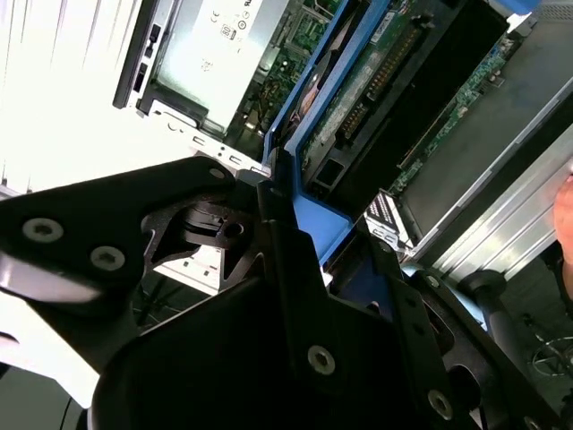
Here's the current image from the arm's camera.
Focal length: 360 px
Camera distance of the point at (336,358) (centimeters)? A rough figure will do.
7 cm

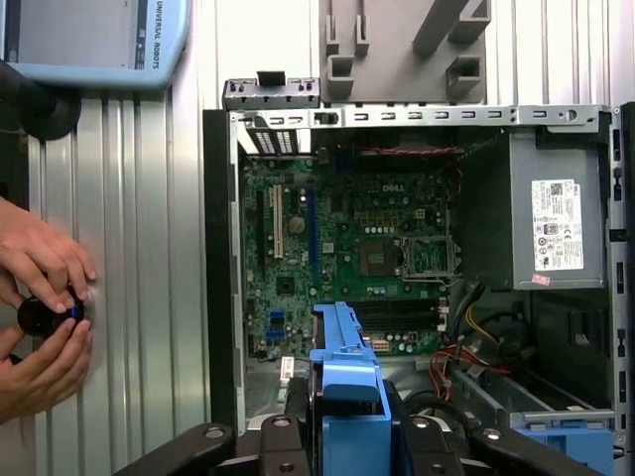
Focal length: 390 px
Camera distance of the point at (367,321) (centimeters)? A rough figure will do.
47 cm

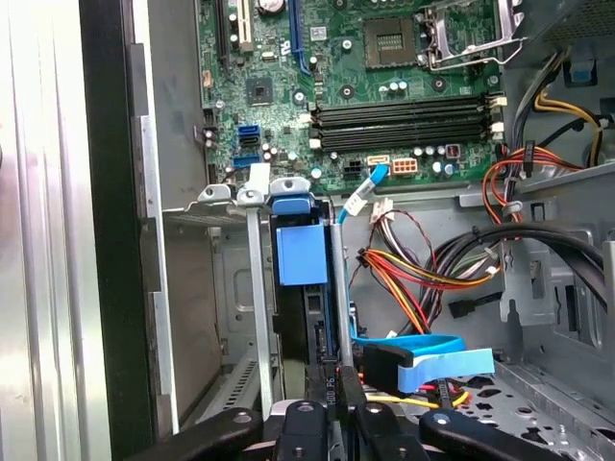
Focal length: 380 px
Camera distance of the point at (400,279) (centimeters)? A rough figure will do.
28 cm

